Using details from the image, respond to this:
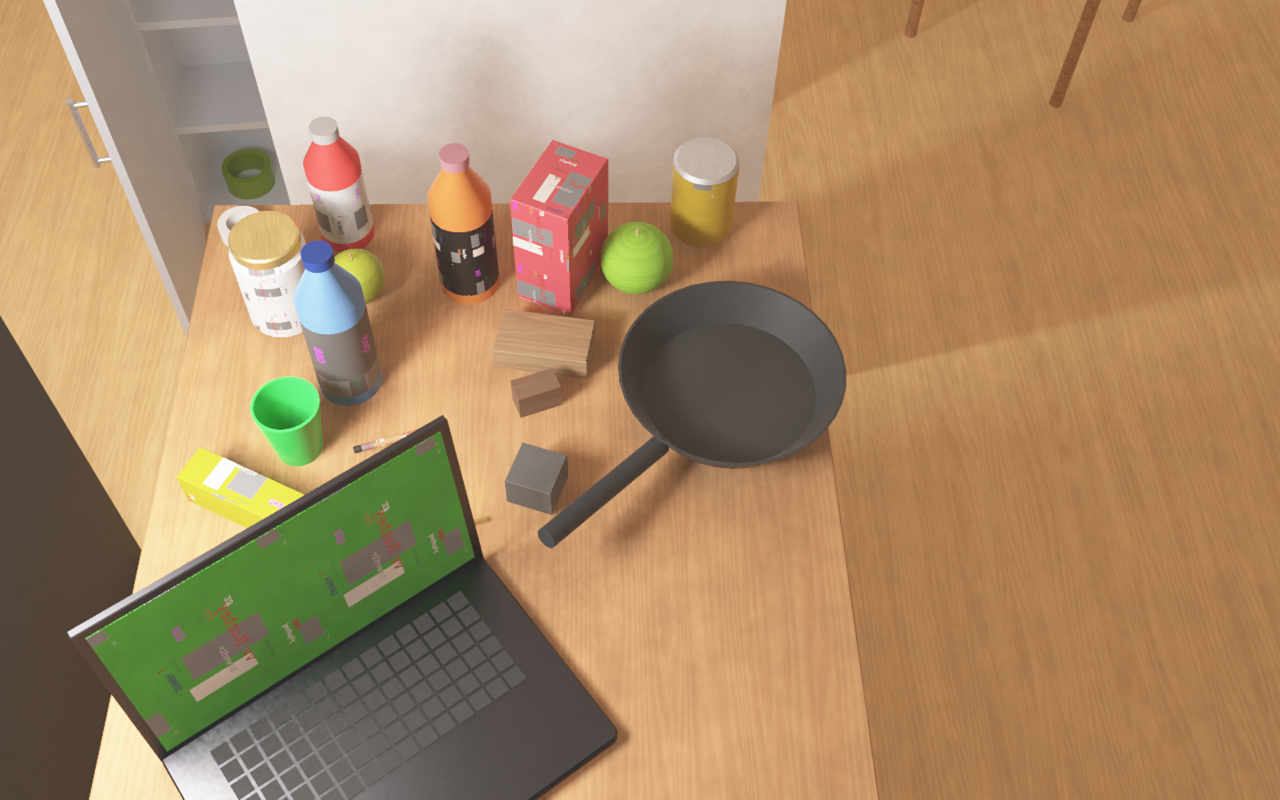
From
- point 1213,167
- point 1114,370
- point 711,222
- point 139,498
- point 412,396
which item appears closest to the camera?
point 412,396

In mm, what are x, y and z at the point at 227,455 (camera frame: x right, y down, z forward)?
(-425, 57, 1351)

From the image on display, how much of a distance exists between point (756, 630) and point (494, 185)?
963 mm

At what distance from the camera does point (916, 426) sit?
2446 mm

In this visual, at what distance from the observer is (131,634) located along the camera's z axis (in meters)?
1.036

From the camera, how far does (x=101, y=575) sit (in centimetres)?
206.5

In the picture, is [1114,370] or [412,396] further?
[1114,370]

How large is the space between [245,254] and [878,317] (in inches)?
60.20

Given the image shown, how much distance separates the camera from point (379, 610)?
1.222 meters

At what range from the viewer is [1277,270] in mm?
2689

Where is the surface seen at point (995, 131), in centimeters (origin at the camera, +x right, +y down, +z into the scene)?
(78.8, -59.5, 290.5)

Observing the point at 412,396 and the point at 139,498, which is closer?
the point at 412,396

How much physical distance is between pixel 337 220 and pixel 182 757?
0.607m

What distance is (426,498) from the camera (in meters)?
1.167

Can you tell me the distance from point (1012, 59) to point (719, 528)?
2.111m

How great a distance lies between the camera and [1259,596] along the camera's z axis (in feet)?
7.412

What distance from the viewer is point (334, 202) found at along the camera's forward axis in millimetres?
1444
